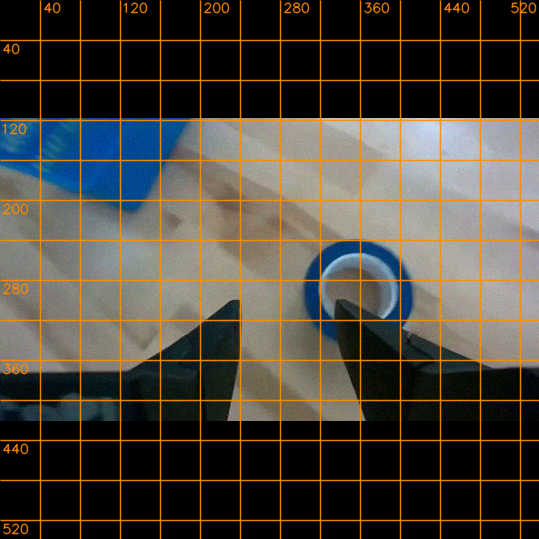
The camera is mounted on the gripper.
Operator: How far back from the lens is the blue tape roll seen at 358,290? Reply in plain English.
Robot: The distance between the lens and the blue tape roll seen at 358,290 is 0.186 metres.
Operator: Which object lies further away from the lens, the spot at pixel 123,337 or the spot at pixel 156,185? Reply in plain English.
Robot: Between the spot at pixel 123,337 and the spot at pixel 156,185, the more distant from the lens is the spot at pixel 156,185.
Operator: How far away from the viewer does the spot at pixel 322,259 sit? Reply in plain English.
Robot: The photo places the spot at pixel 322,259 at a depth of 0.182 metres.
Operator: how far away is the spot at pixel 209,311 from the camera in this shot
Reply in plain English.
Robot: Seen from the camera, the spot at pixel 209,311 lies at a depth of 0.193 metres.
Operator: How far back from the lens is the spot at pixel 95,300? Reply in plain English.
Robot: The spot at pixel 95,300 has a depth from the camera of 0.203 metres.
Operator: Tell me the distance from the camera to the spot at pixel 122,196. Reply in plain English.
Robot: The depth of the spot at pixel 122,196 is 0.190 metres.
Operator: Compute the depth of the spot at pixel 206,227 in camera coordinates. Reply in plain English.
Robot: The distance from the camera to the spot at pixel 206,227 is 0.210 metres.
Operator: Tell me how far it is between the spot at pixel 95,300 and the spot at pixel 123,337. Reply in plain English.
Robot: The actual distance between the spot at pixel 95,300 and the spot at pixel 123,337 is close to 0.037 metres.
